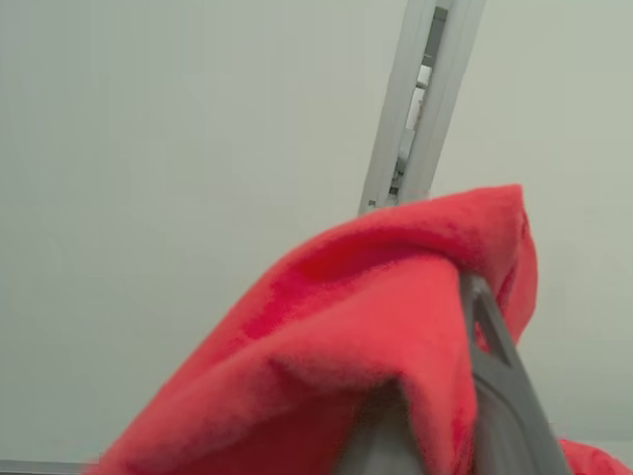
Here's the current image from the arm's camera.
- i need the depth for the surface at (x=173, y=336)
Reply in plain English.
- Approximately 0.697 metres.
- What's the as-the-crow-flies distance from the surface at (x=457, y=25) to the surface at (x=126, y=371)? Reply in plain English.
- 0.594 metres
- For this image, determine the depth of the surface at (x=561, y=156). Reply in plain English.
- Roughly 0.647 metres from the viewpoint.
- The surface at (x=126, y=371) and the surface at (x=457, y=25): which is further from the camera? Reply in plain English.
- the surface at (x=126, y=371)
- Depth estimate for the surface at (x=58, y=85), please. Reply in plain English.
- That's 0.587 metres.
